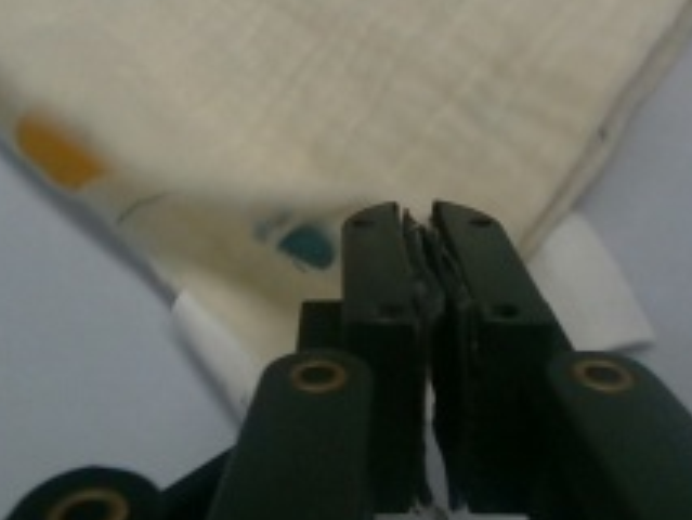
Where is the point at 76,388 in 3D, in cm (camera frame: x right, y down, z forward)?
(-5.3, 2.5, 14.0)

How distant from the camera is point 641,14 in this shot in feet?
0.531

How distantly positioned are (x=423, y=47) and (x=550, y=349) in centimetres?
10.8

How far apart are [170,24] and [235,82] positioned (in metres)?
0.030

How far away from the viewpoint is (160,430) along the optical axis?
0.134 m

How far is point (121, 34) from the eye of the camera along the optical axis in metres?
0.182

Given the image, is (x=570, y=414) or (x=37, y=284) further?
(x=37, y=284)

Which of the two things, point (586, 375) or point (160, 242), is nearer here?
point (586, 375)

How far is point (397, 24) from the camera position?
171 mm

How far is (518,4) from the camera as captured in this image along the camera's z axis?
0.558 feet

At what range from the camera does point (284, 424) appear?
0.065 metres

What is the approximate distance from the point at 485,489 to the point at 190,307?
0.073m

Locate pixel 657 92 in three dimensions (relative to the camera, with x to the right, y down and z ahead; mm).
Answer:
(71, -38, 157)

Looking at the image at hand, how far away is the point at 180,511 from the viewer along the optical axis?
6.2cm

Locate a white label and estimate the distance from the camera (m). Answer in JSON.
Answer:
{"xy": [596, 277], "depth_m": 0.138}

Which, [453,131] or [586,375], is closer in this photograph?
[586,375]

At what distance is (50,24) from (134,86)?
0.036m

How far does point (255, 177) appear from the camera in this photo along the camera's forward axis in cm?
14.9
